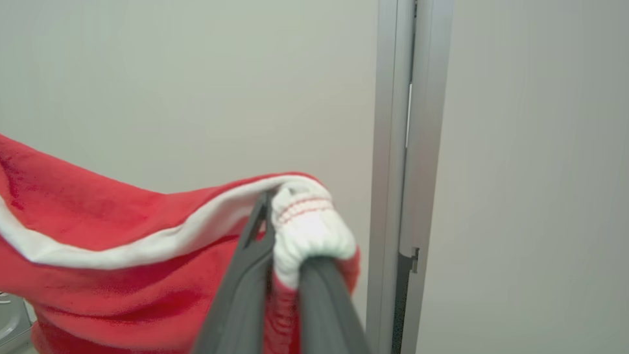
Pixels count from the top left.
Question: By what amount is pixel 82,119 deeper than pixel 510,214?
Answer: Close to 6.4 inches.

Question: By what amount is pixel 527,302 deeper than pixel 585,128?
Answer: Close to 2.0 inches.

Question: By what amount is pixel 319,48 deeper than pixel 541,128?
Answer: Close to 1.9 inches.

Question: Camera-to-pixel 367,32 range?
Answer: 13.2 inches from the camera.

